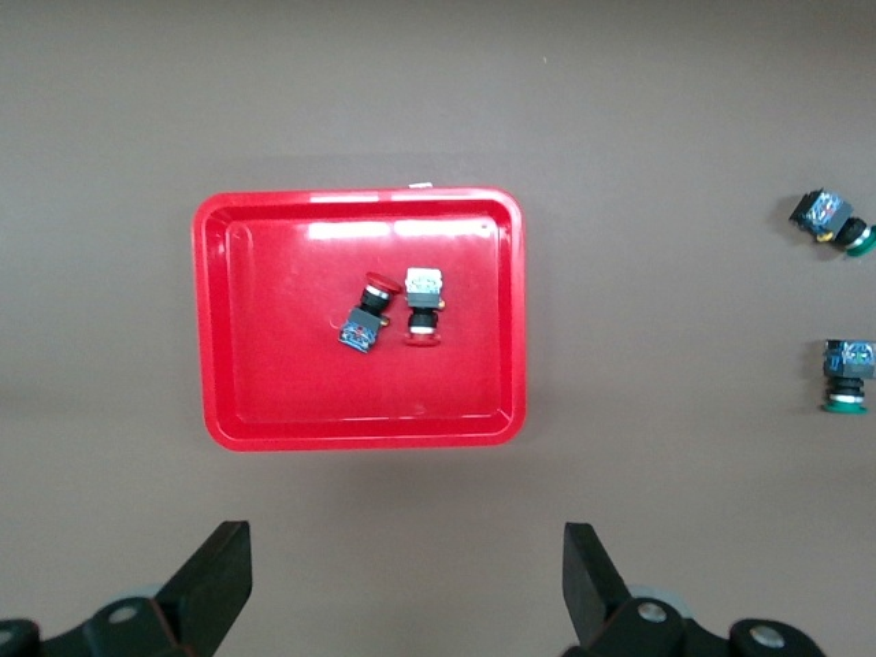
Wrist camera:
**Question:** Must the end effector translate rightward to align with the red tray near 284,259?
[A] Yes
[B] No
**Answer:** B

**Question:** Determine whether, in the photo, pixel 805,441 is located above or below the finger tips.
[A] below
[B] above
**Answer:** B

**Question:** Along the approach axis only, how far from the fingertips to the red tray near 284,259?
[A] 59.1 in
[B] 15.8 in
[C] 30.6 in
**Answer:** B

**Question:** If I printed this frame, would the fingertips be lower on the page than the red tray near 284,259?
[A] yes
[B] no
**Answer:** A

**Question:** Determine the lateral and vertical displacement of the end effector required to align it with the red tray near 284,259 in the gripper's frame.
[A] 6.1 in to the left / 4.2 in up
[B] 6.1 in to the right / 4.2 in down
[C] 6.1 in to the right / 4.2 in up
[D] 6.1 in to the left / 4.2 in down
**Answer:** A

